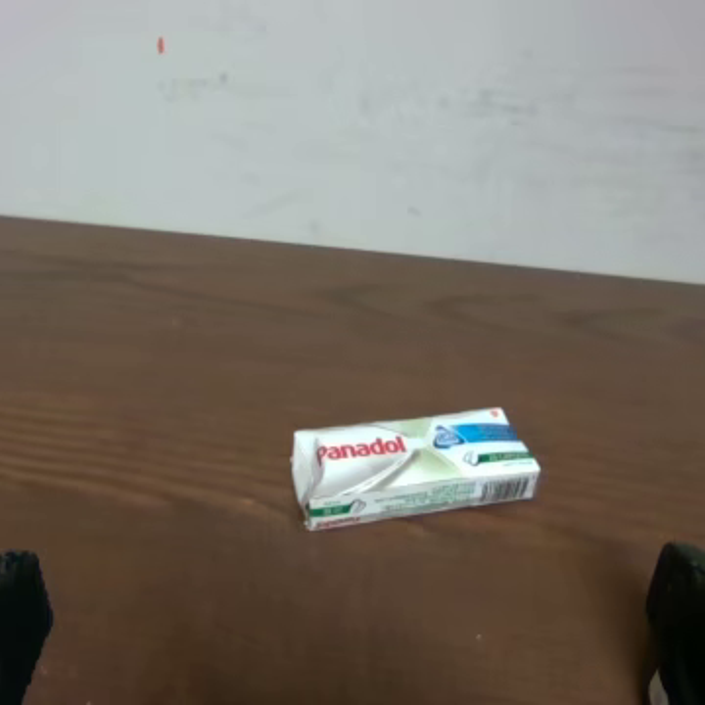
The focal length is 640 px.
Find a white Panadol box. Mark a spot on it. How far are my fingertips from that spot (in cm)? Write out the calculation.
Where the fingertips would meet: pixel (328, 579), depth ≈ 9.5 cm
White Panadol box: pixel (388, 469), depth ≈ 31.7 cm
Ahead = object depth - fingertip depth = 31.7 - 9.5 = 22.2 cm
Right of the fingertips ≈ 2.8 cm
Down from the fingertips ≈ 2.3 cm
Distance = √(ahead² + right² + down²) = √(22.2² + 2.8² + 2.3²) = 22.5 cm
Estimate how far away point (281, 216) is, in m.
0.600
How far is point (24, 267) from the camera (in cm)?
54.0
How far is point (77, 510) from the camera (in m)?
0.317
